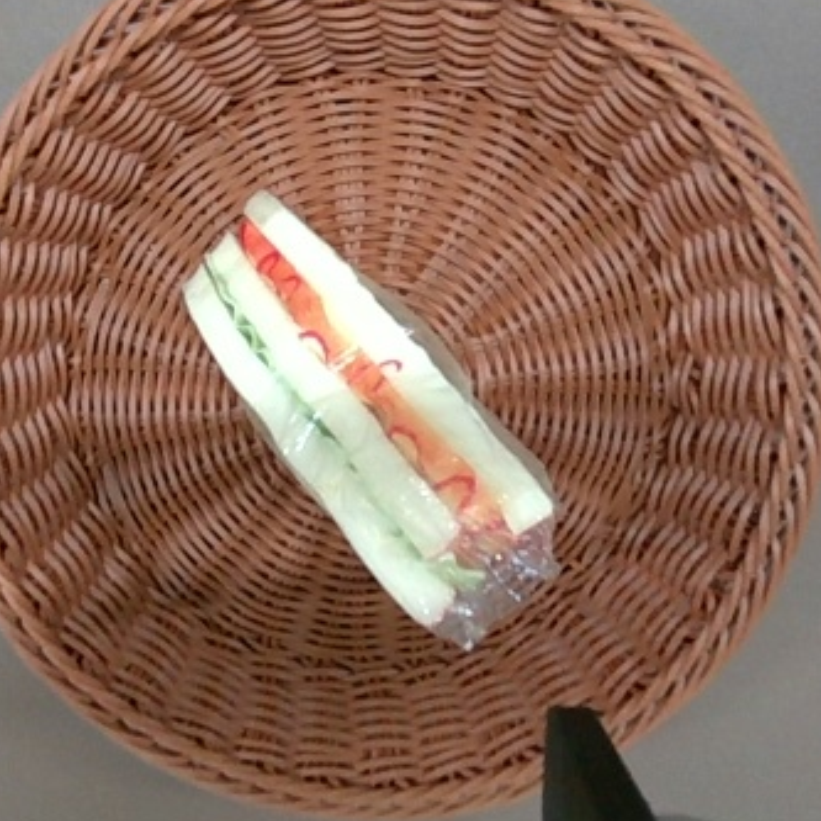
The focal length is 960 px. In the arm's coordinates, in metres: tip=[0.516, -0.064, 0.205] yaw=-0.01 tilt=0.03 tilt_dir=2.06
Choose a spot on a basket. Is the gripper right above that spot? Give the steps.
Basket: pixel (114, 181)
Going straight down, the gripper lands at: (312, 484)
Gap right in the picture ≈ -0.065 m
Gap up in the picture ≈ 0.108 m
Picture right, in the arm's axes = (cos(yaw), sin(yaw)) = (cos(-0.01), sin(-0.01)) = (1.000, -0.010)
Picture up, in the arm's axes = (-sin(yaw), cos(yaw)) = (0.010, 1.000)
Move = gap right × picture right + gap up × picture up = -0.065 × (1.000, -0.010) + 0.108 × (0.010, 1.000) = (-0.064, 0.109) m
New position = tip + move = (0.516, -0.064) + (-0.064, 0.109) = (0.452, 0.045) m
Length of the move = √((-0.064)² + 0.109²) = 0.126 m
Lined up (within 0.02 m)? 0.126 ≥ 0.02, so no
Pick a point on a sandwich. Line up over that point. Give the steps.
Sandwich: pixel (358, 415)
Going straight down, the gripper lands at: (312, 484)
Gap right in the picture ≈ 0.017 m
Gap up in the picture ≈ 0.037 m
Picture right, in the arm's axes = (cos(yaw), sin(yaw)) = (cos(-0.01), sin(-0.01)) = (1.000, -0.010)
Picture up, in the arm's axes = (-sin(yaw), cos(yaw)) = (0.010, 1.000)
Move = gap right × picture right + gap up × picture up = 0.017 × (1.000, -0.010) + 0.037 × (0.010, 1.000) = (0.017, 0.037) m
New position = tip + move = (0.516, -0.064) + (0.017, 0.037) = (0.533, -0.027) m
Length of the move = √(0.017² + 0.037²) = 0.041 m
Lined up before moving (within 0.02 m)? 0.041 ≥ 0.02, so no
